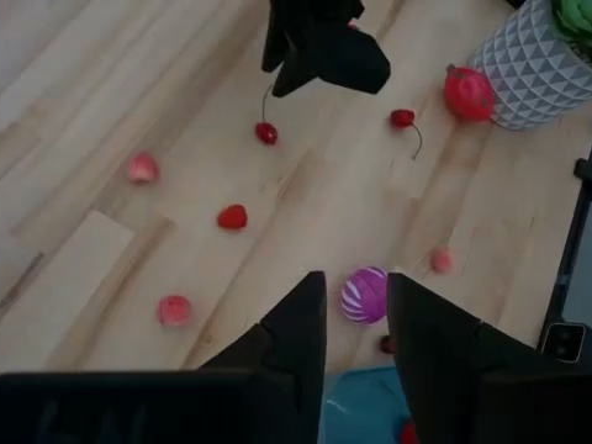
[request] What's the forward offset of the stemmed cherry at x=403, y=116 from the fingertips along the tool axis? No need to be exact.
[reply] Around 369 millimeters.
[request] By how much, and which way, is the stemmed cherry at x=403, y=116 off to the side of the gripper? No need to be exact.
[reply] 84 millimeters right.
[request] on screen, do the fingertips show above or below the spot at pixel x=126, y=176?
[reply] Below.
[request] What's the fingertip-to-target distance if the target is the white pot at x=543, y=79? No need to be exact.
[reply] Around 427 millimeters.
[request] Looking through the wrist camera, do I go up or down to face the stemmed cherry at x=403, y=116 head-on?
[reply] Up.
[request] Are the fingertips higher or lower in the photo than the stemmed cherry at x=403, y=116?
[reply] Lower.
